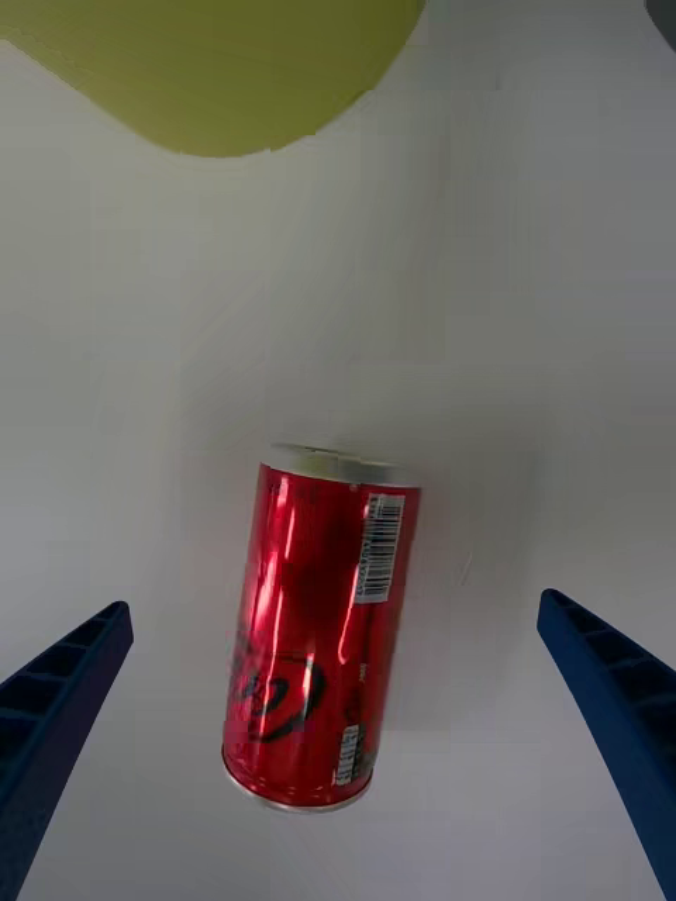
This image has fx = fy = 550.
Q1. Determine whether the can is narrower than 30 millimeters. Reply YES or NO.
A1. NO

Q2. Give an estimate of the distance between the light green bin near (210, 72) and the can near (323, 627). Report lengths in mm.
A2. 192 millimeters

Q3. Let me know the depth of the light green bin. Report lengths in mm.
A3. 193 millimeters

